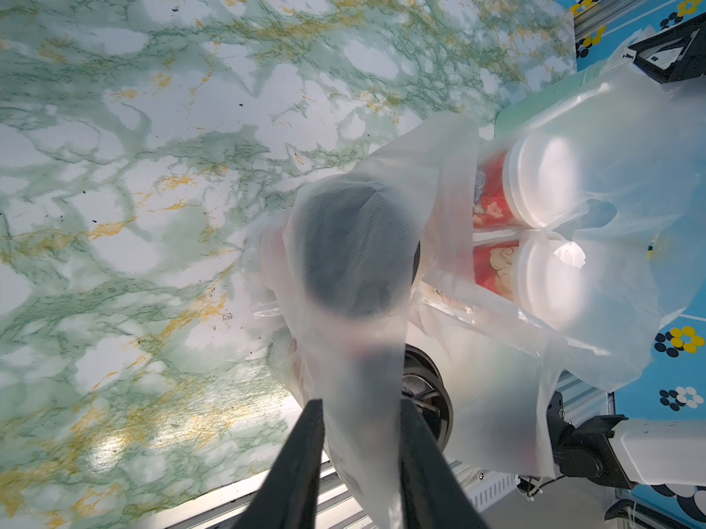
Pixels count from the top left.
Prompt: How far is the surface at (x=321, y=45) from where the picture was taken in m? No need to be exact.
Response: Roughly 0.36 m.

Prompt: The surface at (x=188, y=435) and the surface at (x=488, y=96): which one is nearer to the camera?
Response: Pretty sure it's the surface at (x=188, y=435).

Prompt: At what distance from the camera does the surface at (x=643, y=271) appear in m? No need to be exact.
Response: Estimated at 0.19 m.

Prompt: What's the camera's distance to the surface at (x=631, y=72) in m? No need to be exact.
Response: The camera is 0.21 m from the surface at (x=631, y=72).

Prompt: How far off is the surface at (x=60, y=317) from whoever took this picture in m? No need to be exact.
Response: Roughly 0.25 m.

Prompt: What is the depth value of the surface at (x=95, y=35) in m? No need to be exact.
Response: 0.25 m.

Prompt: Find the real distance, not the image one, between the surface at (x=60, y=317) and the surface at (x=488, y=96). (in m) No need to be exact.
Response: My estimate is 0.63 m.

